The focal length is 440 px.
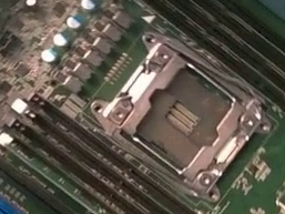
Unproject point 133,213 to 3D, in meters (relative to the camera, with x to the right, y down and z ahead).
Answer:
(-0.006, 0.068, 0.282)

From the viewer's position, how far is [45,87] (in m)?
0.28

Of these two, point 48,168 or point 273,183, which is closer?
point 48,168

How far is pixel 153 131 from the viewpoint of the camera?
286mm

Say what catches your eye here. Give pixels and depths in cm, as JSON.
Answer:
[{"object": "socket", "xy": [178, 114], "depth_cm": 29.0}]

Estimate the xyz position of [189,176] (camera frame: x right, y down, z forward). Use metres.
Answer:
(0.029, 0.045, 0.286)

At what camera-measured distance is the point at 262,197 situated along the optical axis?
299 mm

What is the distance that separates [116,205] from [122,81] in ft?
0.27

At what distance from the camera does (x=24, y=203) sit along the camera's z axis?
0.911 ft

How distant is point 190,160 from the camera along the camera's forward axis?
0.29 m

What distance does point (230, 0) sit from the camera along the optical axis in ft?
0.95

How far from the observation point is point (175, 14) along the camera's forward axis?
11.25 inches

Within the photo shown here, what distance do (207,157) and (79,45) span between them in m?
0.11

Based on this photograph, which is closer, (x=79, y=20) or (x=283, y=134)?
(x=79, y=20)

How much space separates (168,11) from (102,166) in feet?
0.35

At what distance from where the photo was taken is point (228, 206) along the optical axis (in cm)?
29.6

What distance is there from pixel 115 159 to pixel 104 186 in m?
0.02
